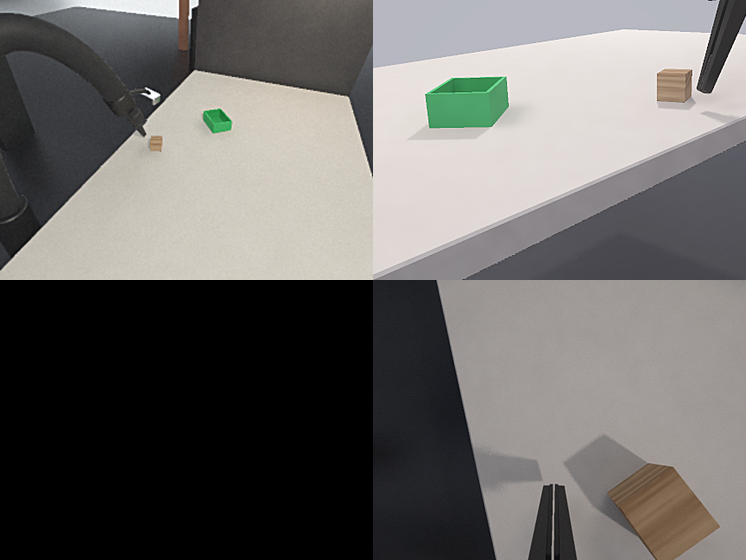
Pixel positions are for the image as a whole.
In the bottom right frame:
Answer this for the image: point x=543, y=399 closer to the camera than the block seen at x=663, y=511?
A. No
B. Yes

A

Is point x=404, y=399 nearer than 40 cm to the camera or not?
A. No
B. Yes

A

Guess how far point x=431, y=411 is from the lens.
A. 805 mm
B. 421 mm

A

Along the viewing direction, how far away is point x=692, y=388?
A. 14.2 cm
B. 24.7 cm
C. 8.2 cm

A

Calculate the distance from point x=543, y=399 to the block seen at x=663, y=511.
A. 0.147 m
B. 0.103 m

B

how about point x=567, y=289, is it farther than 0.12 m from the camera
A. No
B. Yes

B

